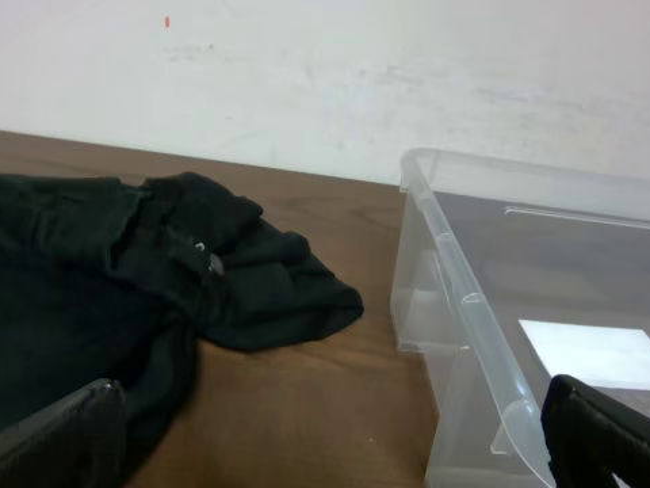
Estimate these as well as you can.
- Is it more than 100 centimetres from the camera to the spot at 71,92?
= nope
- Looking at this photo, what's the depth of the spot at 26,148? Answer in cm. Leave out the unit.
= 56.9
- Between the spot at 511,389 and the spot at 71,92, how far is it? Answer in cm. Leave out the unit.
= 63.6
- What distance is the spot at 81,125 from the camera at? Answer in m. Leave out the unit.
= 0.598
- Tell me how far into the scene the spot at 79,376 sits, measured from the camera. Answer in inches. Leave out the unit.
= 9.0
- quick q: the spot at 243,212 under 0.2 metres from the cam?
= nope
